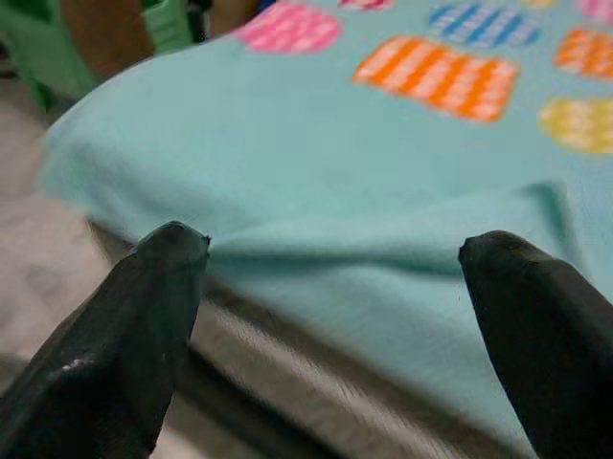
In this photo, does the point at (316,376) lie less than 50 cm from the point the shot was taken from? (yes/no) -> Yes
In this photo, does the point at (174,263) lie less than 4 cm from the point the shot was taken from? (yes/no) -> No
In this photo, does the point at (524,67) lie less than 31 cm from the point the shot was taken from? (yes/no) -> No
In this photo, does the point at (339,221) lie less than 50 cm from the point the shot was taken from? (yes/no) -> Yes
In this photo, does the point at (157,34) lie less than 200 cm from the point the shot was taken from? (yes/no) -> Yes
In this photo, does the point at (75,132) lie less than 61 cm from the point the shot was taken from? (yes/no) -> Yes
